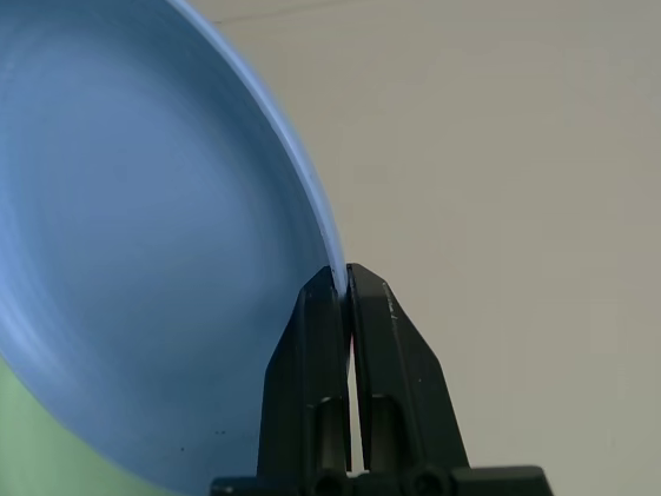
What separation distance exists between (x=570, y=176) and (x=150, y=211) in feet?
0.73

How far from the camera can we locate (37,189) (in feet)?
0.53

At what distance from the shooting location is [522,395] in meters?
0.21

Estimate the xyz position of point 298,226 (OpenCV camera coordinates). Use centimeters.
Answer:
(-0.9, -0.6, 13.5)

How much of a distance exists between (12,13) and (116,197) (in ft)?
0.20

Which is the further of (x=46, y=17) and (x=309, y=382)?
(x=46, y=17)

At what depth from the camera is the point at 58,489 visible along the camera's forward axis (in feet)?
0.67

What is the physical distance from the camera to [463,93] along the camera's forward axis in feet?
0.98

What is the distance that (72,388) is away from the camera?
0.18 m

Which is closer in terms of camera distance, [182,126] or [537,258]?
[182,126]

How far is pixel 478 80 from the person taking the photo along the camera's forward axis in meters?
0.30

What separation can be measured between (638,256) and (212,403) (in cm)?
21.4

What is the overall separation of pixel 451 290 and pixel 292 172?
0.458ft

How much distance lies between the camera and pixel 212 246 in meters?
0.15

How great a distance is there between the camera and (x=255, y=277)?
14.6 cm

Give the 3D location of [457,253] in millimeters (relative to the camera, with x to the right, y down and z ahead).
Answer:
(67, 3, 247)

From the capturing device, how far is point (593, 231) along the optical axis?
243 mm

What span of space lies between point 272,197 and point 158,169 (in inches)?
1.56

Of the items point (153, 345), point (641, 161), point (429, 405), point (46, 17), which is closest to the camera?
point (429, 405)

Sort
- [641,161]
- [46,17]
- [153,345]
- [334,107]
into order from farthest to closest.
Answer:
[334,107]
[641,161]
[153,345]
[46,17]

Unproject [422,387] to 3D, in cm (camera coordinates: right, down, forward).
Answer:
(1.7, 2.6, 8.6)

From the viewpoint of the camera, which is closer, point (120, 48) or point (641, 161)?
point (120, 48)

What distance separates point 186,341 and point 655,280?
0.717ft
